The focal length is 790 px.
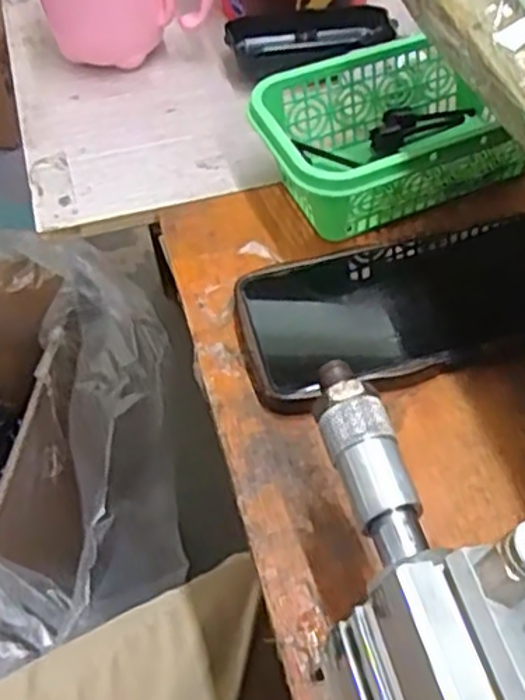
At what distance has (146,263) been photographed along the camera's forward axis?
139.2cm

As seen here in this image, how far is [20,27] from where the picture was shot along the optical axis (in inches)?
21.65

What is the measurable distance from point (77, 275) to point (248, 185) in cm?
34.5

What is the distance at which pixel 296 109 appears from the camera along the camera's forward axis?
17.03 inches

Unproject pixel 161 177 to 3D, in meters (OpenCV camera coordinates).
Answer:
(-0.058, -0.101, 0.459)

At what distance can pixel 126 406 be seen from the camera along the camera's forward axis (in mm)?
654

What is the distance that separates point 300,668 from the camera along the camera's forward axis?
29.5 centimetres

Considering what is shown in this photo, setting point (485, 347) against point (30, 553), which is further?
point (30, 553)

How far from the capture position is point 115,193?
45.4 centimetres

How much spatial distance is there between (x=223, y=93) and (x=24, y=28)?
0.158m

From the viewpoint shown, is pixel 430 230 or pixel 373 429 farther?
pixel 430 230

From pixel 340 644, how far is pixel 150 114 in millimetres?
356

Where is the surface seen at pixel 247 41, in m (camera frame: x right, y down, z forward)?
(-0.010, -0.207, 0.516)

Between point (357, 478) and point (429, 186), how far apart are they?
205 mm

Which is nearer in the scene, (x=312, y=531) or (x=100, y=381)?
(x=312, y=531)

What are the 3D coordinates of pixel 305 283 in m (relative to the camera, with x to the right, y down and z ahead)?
(0.024, -0.037, 0.431)

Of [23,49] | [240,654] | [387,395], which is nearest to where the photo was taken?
[387,395]

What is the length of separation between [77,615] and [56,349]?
0.819 feet

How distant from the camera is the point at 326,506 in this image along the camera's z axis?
32.8 centimetres

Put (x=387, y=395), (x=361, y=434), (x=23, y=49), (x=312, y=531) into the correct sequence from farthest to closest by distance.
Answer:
(x=23, y=49)
(x=387, y=395)
(x=312, y=531)
(x=361, y=434)

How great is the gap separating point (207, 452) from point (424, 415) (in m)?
0.439

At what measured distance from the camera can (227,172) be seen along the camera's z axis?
0.464 meters

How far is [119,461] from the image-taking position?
64.2cm
